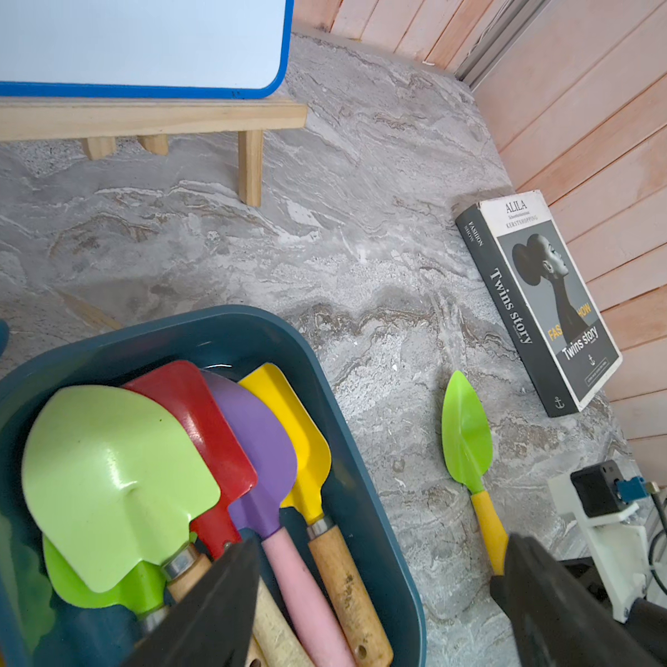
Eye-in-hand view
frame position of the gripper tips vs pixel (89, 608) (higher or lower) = higher
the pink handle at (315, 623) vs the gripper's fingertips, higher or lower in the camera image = lower
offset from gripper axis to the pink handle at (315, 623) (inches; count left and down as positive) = +1.6, +6.1
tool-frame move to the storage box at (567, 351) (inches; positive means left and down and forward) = -9.2, +5.3, +13.8
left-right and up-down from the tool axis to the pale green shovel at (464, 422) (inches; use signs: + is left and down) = -3.2, +5.9
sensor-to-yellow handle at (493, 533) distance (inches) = 13.3
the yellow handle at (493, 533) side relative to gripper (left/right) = right
